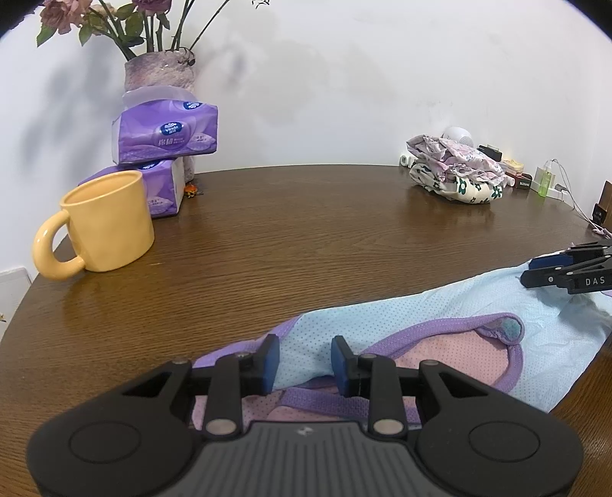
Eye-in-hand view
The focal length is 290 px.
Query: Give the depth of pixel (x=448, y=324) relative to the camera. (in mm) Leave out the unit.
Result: 183
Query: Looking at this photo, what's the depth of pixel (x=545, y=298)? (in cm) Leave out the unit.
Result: 21.3
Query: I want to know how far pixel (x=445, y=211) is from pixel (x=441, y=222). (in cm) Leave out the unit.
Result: 5.0
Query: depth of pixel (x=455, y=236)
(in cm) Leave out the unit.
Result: 32.4
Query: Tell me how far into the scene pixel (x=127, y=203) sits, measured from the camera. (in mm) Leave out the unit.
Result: 217
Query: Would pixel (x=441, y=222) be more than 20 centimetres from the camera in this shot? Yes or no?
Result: yes
